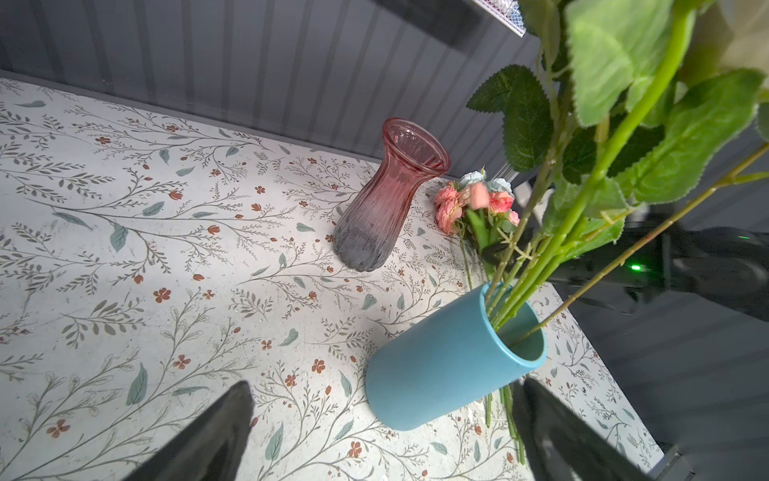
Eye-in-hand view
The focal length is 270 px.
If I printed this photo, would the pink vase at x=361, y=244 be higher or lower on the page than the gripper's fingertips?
higher
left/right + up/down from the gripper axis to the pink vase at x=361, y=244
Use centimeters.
left by 3.1 cm, then down by 10.2 cm
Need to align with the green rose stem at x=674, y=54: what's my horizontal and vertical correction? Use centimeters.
right by 9.2 cm, then up by 9.9 cm
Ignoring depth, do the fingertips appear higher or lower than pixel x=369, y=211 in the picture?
lower
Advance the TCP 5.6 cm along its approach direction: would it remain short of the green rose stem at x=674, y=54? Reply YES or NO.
NO
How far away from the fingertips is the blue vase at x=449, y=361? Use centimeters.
15.9 cm
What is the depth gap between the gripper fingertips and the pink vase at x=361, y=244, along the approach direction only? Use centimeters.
30.6 cm
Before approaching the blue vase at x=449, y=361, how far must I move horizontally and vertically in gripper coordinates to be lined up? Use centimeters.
right by 5.9 cm, then down by 10.5 cm
